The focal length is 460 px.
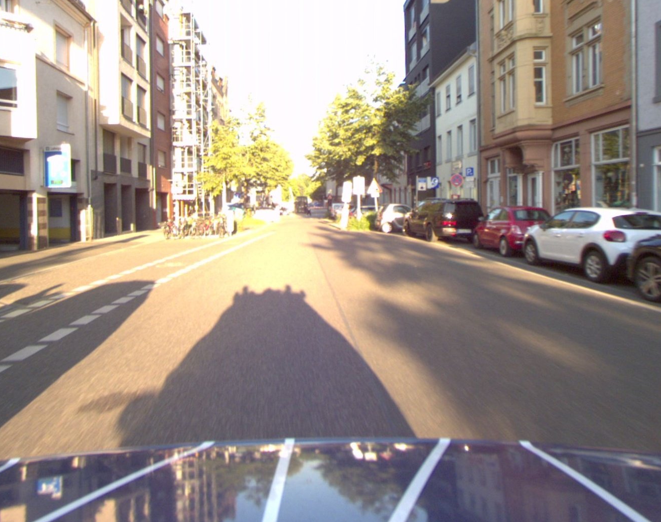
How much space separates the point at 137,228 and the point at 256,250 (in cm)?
1380

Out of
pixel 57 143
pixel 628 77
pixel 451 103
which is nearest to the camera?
pixel 628 77

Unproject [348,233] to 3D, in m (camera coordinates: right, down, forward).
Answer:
(0.84, -1.58, 25.01)

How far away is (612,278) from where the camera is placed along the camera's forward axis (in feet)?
30.0

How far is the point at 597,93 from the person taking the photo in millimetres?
15668

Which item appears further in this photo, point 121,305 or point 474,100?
point 474,100

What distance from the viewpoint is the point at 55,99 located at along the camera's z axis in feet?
56.5

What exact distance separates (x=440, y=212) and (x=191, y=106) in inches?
1032

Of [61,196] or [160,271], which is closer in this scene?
[160,271]

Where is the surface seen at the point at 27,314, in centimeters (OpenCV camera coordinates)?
(-527, 92, 766)

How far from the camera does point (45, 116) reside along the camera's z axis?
54.1 feet

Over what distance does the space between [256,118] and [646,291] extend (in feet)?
110

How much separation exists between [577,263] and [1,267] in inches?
597

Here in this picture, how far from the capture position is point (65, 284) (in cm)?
1043

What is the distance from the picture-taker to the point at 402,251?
16.0 metres

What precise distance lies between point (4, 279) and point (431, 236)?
14.0m

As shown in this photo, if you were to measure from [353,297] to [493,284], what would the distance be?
328 centimetres

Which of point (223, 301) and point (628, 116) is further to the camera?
point (628, 116)

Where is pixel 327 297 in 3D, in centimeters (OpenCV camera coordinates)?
(-10, 62, 824)

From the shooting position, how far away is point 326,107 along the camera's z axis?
52316mm

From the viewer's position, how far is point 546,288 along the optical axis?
944 centimetres

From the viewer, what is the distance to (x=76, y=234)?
20.2m

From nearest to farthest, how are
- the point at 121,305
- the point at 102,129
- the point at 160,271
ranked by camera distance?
1. the point at 121,305
2. the point at 160,271
3. the point at 102,129
